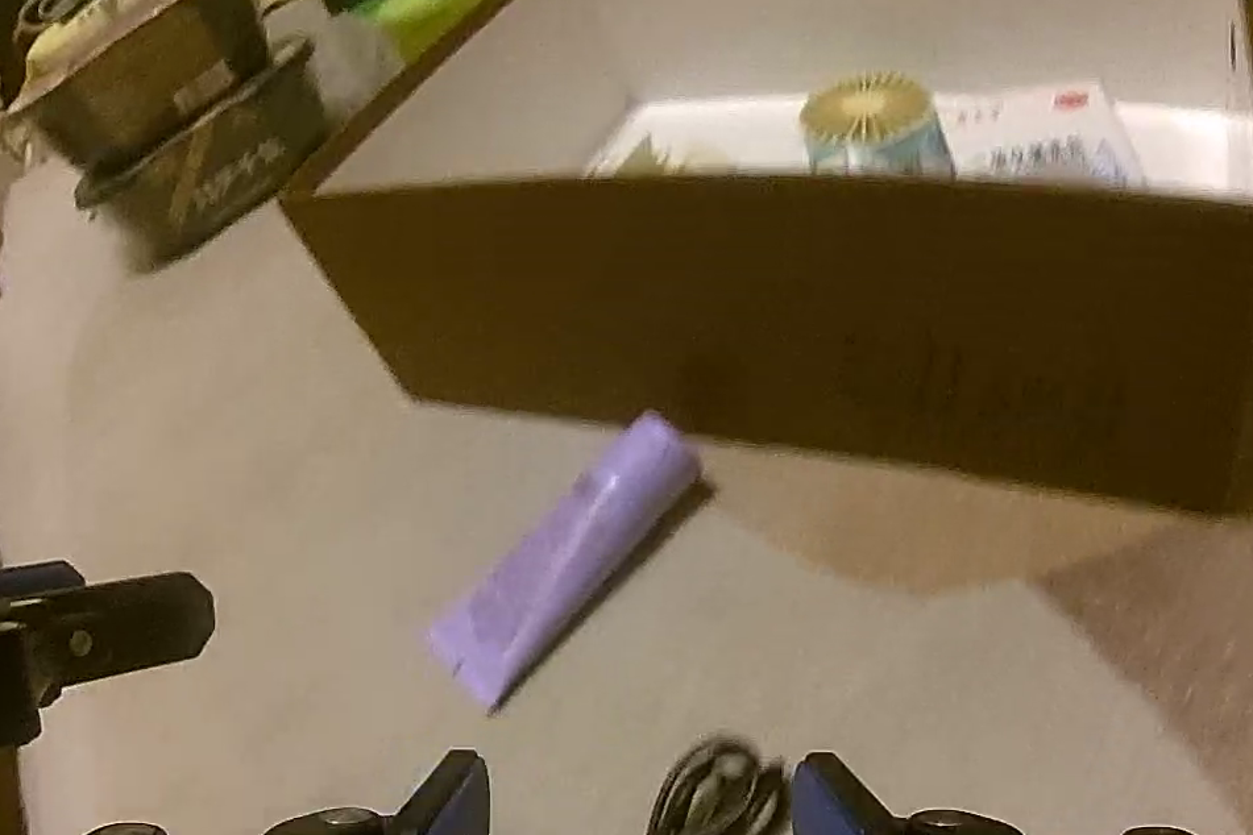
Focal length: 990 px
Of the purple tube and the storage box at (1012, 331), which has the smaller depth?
Pretty sure it's the storage box.
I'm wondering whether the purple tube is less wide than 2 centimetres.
no
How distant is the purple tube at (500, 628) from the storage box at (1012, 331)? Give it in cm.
The distance is about 18.7 centimetres.
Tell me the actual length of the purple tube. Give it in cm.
Looks like 11.1 centimetres.
